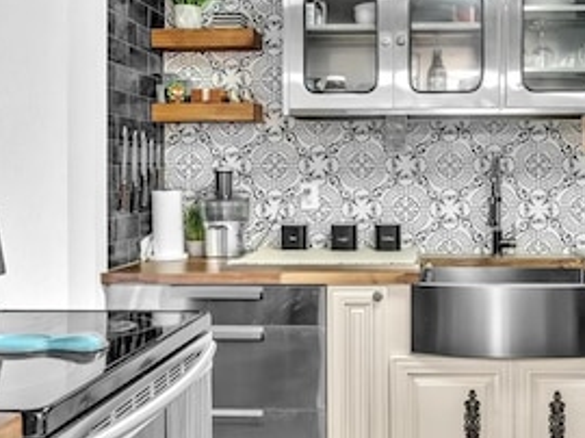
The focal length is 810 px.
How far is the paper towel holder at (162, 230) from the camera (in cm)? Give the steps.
Edges: (160, 189), (165, 262)
Real span ≈ 29.8 cm
Span in the image = sqrt((165 - 160)^2 + (262 - 189)^2) = 73 px
Depth = focal length * real span / span in the image = 810 * 29.8 / 73 = 330.7 cm
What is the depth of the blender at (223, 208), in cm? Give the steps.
Edges: (225, 168), (225, 259)
Real span ≈ 38.6 cm
Span in the image = 259 - 168 = 91 px
Depth = focal length * real span / span in the image = 810 * 38.6 / 91 = 343.6 cm
